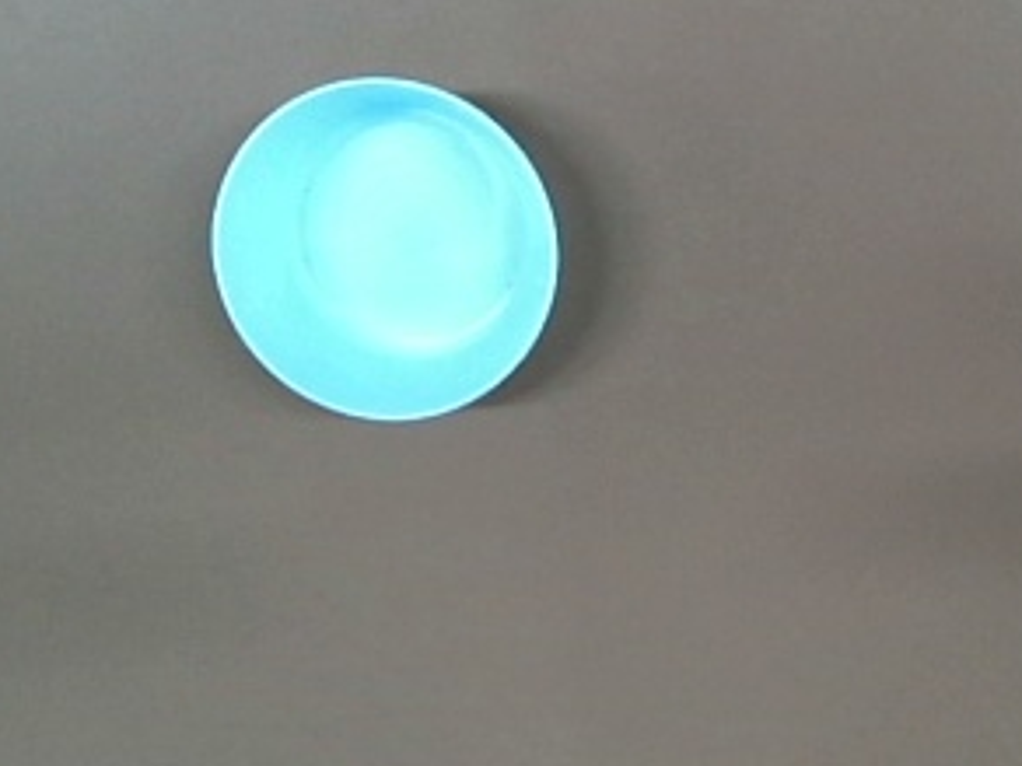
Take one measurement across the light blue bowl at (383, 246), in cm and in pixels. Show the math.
Real span ≈ 12.0 cm
Opposite edges: (259, 125), (507, 372)
Span in pixels = √((507 - 259)² + (372 - 125)²) = 350 px
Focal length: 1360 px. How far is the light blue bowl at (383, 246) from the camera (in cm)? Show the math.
Depth = focal length · real span / span in pixels = 1360 · 12.0 / 350 = 46.6 cm
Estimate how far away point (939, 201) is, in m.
0.498
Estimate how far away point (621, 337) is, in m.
0.512
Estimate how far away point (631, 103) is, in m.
0.493
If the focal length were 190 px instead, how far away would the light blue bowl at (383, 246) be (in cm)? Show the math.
Depth = focal length · real span / span in pixels = 190 · 12.0 / 350 = 6.5 cm
